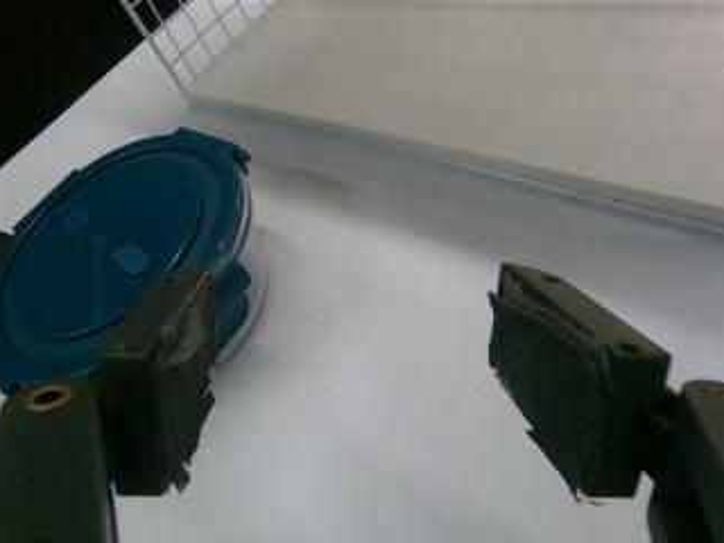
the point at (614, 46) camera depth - 27.5 centimetres
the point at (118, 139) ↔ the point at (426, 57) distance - 27.5 centimetres
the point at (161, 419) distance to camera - 7.0 centimetres
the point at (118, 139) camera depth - 41.7 centimetres
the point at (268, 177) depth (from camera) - 32.6 centimetres
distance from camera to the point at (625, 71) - 26.2 centimetres
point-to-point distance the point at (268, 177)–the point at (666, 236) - 22.4 centimetres
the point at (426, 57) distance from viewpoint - 32.1 centimetres
